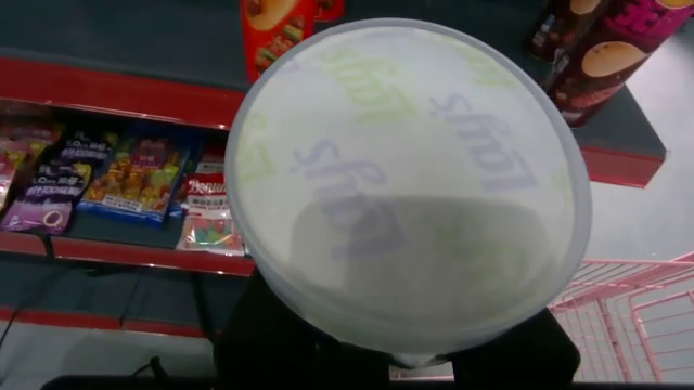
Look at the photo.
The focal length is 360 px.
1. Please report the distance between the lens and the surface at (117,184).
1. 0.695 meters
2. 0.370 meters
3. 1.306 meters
1
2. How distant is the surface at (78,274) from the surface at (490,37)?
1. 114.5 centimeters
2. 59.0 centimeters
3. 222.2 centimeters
1
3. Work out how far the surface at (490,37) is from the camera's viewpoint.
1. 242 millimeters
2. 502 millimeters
2
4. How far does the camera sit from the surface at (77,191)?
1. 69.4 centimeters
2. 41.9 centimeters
1
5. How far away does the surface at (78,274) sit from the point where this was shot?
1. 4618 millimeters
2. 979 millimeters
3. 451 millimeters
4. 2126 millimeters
2
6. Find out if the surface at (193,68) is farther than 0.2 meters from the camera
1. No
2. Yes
2
